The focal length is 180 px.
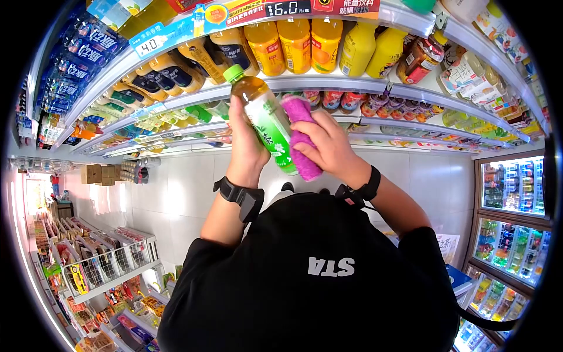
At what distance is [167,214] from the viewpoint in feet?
5.132

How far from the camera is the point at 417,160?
47.54 inches

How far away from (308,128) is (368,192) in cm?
16.9

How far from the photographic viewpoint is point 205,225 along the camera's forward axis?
13.73 inches

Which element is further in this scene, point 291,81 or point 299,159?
point 291,81

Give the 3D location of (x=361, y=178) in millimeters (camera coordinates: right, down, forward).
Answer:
(147, 1, 310)

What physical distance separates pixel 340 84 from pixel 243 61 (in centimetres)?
25.9

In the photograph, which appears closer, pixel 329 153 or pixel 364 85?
pixel 329 153

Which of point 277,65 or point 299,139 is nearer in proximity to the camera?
point 299,139

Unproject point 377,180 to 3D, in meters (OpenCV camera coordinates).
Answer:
(0.180, 0.005, 0.308)

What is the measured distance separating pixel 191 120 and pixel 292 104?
0.600m

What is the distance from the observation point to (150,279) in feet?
4.328

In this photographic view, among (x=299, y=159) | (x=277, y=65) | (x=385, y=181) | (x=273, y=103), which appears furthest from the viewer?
(x=277, y=65)

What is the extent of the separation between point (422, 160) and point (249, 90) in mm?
1553

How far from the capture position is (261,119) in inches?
10.34

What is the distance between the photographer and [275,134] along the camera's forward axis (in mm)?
277

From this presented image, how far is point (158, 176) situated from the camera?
153.8 centimetres

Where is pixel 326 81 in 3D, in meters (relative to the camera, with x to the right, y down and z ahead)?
(0.116, -0.252, 0.416)

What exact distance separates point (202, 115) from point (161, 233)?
66.48 inches

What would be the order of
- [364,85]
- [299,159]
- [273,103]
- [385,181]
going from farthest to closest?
[364,85] → [385,181] → [299,159] → [273,103]

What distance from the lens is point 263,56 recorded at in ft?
1.029

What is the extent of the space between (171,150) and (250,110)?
1.468 m

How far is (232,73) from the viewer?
0.772 feet
